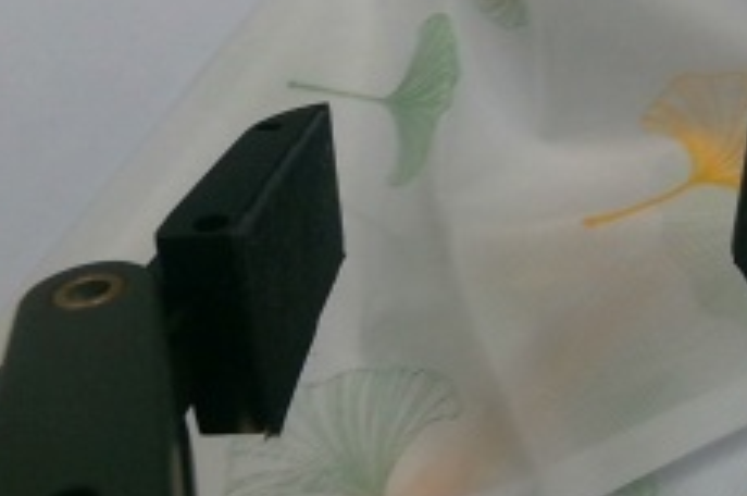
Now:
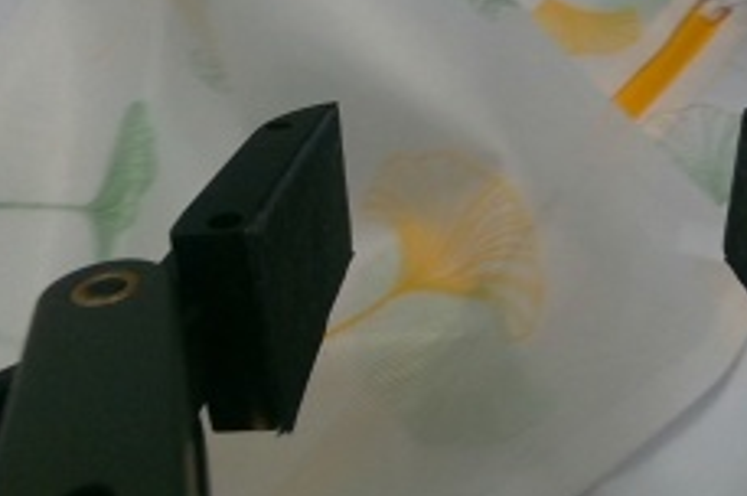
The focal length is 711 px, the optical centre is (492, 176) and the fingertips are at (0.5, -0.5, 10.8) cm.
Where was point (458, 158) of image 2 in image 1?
out of view
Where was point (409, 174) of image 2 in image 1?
[696, 91]
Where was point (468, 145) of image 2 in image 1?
out of view
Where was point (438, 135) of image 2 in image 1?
[734, 56]
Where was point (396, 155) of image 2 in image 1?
[686, 73]
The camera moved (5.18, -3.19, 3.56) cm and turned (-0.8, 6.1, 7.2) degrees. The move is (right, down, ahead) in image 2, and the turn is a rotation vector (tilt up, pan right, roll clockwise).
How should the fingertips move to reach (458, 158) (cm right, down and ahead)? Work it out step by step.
In image 1: out of view, so can't triangulate
Estimated depth: about 15.5 cm
Right of the camera = (x - centre x) * depth / focal length = (458 - 492) * 15.5 / 711 = -0.7 cm
Down from the camera = (y - centre y) * depth / focal length = (158 - 176) * 15.5 / 711 = -0.4 cm
From the fingertips = (right, down, depth) - fingertips = (-0.7, -0.4, 15.5) - (0.5, -0.5, 10.8) = (-1.2, 0.1, 4.7) cm
If I closed now, would that point be between the fingertips? no
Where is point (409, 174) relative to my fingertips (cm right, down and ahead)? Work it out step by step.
In image 1: (696, 91)
Lens distortion: small
Corrected for the turn = (696, 91) rotated by (0.8, -6.1, -7.2) degrees = (604, 63)
Shift in x = 604 - 409 = 195 px
Pixels from centre = 604 - 492 = 112 px
Depth = (focal length * move right - pixels from centre * move ahead) / shift = (711 * 5.18 - 112 * 3.56) / 195 = (3682.98 - 398.72) / 195 = 3284.26 / 195 = 16.8 cm
Right of the camera = (x - centre x) * depth / focal length = (409 - 492) * 16.8 / 711 = -2.0 cm
Down from the camera = (y - centre y) * depth / focal length = (174 - 176) * 16.8 / 711 = 0.0 cm
From the fingertips = (right, down, depth) - fingertips = (-2.0, 0.0, 16.8) - (0.5, -0.5, 10.8) = (-2.5, 0.5, 6.0) cm
If I closed now, would that point be between the fingertips? no
